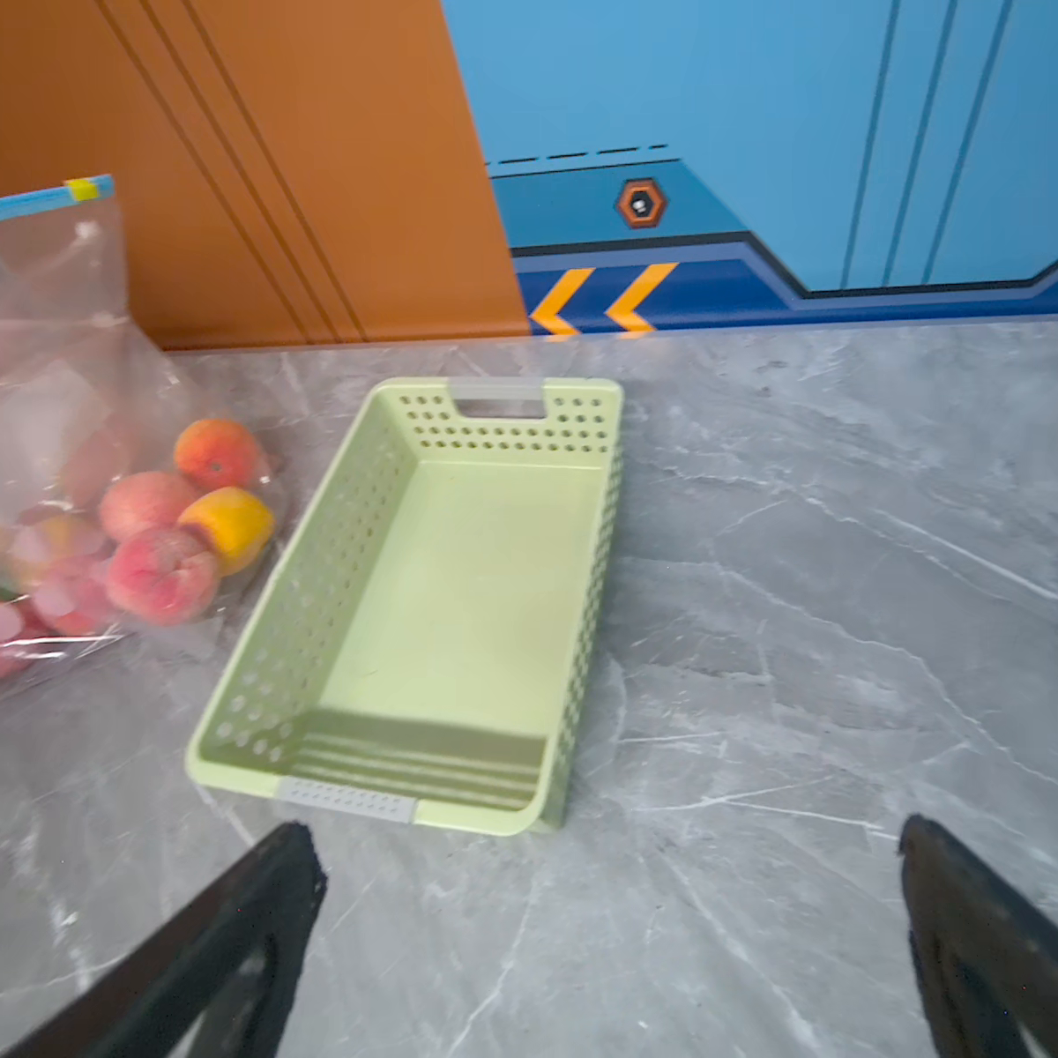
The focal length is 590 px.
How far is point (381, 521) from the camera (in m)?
0.492
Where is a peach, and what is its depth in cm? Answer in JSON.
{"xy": [162, 575], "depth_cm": 42.2}
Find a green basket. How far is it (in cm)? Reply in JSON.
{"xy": [398, 699], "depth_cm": 41.7}
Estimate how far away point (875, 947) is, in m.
0.305
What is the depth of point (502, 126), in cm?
50.2
